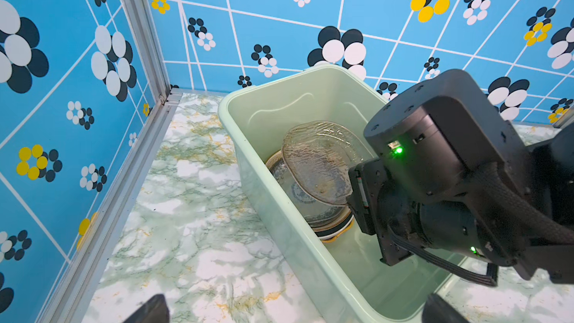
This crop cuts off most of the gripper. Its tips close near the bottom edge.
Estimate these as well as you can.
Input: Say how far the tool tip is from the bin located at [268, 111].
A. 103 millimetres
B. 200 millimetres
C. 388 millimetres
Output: C.
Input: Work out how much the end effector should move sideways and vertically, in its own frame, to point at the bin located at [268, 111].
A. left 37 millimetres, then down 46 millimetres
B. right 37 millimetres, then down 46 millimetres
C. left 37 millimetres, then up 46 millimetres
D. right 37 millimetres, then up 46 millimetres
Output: A.
